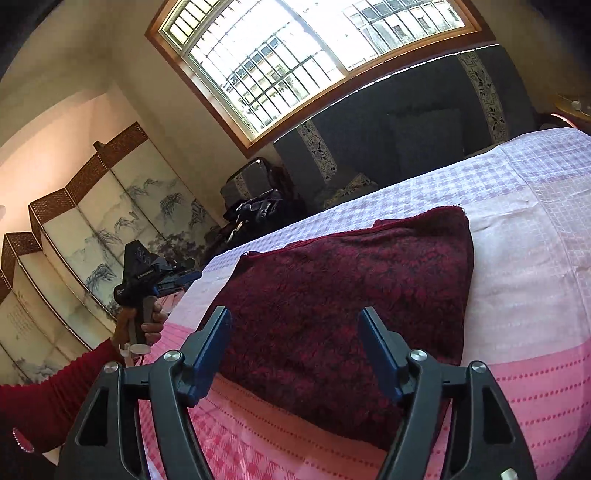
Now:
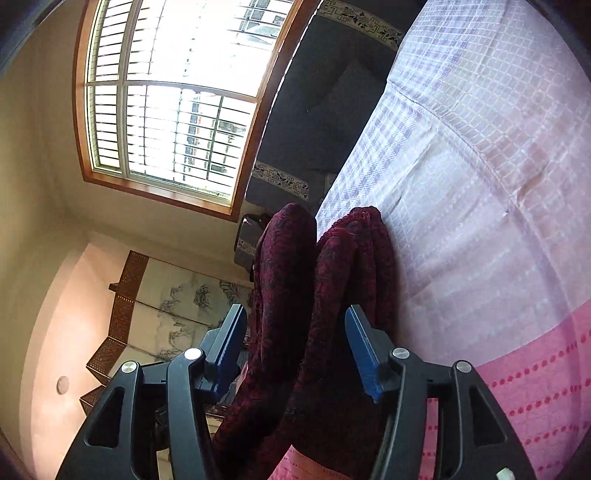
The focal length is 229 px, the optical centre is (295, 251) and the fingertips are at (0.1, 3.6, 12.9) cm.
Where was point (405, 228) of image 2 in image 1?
[488, 248]
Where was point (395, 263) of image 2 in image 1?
[472, 268]
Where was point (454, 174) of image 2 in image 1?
[536, 237]
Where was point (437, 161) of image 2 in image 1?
[526, 222]
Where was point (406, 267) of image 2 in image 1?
[484, 274]
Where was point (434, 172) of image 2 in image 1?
[522, 227]
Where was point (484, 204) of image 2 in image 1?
[552, 264]
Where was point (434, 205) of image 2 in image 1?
[517, 246]
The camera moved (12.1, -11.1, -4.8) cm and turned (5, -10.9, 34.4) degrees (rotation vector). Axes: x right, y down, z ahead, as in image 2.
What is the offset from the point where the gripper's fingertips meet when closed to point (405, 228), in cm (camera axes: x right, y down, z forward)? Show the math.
In image 1: (488, 248)
Lens distortion: too large to triangulate
Depth ~ 21.7 cm
Right of the camera ~ 11.5 cm
Down from the camera ~ -2.4 cm
Offset = (right, down, depth) - fingertips = (11.5, -2.4, 21.7) - (0.1, 3.6, 12.9) = (11.4, -6.0, 8.8) cm
Between the fingers? no
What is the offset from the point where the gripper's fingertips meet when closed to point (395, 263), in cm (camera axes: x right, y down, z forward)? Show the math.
In image 1: (472, 268)
Lens distortion: too large to triangulate
Depth ~ 22.0 cm
Right of the camera ~ 10.3 cm
Down from the camera ~ 1.3 cm
Offset = (right, down, depth) - fingertips = (10.3, 1.3, 22.0) - (0.1, 3.6, 12.9) = (10.2, -2.3, 9.1) cm
Between the fingers? no
